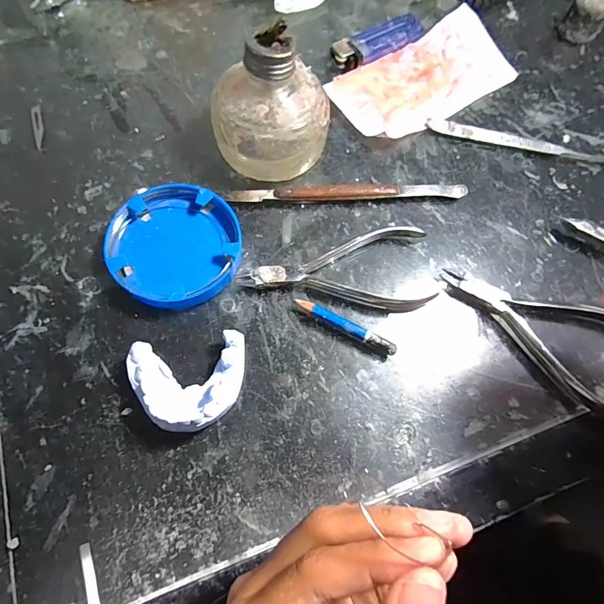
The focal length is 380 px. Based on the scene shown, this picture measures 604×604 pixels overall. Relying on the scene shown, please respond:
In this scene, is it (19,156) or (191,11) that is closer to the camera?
(19,156)

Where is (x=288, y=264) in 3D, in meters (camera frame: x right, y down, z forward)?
(-0.009, -0.024, 0.242)

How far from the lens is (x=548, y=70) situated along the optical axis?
0.310 meters

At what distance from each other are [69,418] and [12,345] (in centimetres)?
5.6

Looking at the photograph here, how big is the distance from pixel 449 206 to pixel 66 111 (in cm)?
28.3

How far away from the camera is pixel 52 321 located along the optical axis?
222 millimetres

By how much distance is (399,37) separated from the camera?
299mm

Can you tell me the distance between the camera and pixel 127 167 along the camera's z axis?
0.263m

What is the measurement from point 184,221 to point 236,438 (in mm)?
139

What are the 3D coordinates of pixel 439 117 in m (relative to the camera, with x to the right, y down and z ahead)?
(0.104, -0.139, 0.284)

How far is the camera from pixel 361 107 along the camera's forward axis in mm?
285

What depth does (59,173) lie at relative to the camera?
0.842ft

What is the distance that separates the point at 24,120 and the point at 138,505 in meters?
0.274

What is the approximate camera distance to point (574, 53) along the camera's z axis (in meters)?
0.320

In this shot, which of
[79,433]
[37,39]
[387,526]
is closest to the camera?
[387,526]

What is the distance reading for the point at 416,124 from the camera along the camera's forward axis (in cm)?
28.3

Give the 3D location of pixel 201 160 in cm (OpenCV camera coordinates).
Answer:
(-7.1, -10.0, 26.7)

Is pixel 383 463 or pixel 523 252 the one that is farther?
pixel 523 252

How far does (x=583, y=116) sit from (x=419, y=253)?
187 mm

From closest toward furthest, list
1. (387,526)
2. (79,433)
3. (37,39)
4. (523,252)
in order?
(387,526), (79,433), (523,252), (37,39)

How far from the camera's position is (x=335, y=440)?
0.685 feet

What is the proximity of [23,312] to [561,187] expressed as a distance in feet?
1.201
